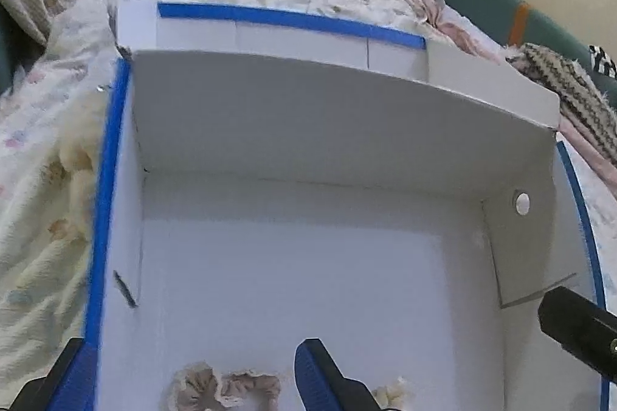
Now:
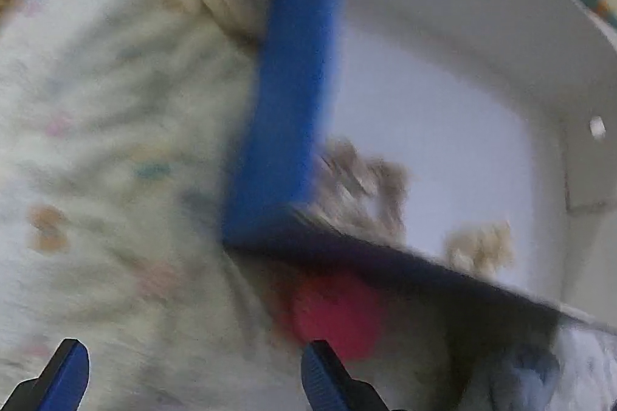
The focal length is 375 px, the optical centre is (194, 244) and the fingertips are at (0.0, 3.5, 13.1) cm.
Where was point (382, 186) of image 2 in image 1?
[252, 391]
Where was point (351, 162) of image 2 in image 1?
[210, 383]
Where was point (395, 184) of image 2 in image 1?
[266, 386]
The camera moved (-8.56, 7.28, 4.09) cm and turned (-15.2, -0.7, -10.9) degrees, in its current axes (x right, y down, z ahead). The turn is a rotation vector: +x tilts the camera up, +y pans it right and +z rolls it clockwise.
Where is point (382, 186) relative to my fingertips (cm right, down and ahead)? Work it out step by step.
Same point in image 1: (252, 391)
Lens distortion: too large to triangulate
Depth by eye ≈ 20.3 cm
Right of the camera ≈ 11.2 cm
Down from the camera ≈ -3.5 cm
Offset = (right, down, depth) − fingertips = (11.2, -3.5, 20.3) − (0.0, 3.5, 13.1) = (11.2, -7.0, 7.2) cm
Is that point where the fingertips would close? no
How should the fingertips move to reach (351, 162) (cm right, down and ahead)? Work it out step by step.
Same point in image 1: (210, 383)
Lens distortion: too large to triangulate
Depth by eye ≈ 19.7 cm
Right of the camera ≈ 8.9 cm
Down from the camera ≈ -4.7 cm
Offset = (right, down, depth) − fingertips = (8.9, -4.7, 19.7) − (0.0, 3.5, 13.1) = (8.9, -8.2, 6.6) cm
Is that point where the fingertips would close? no
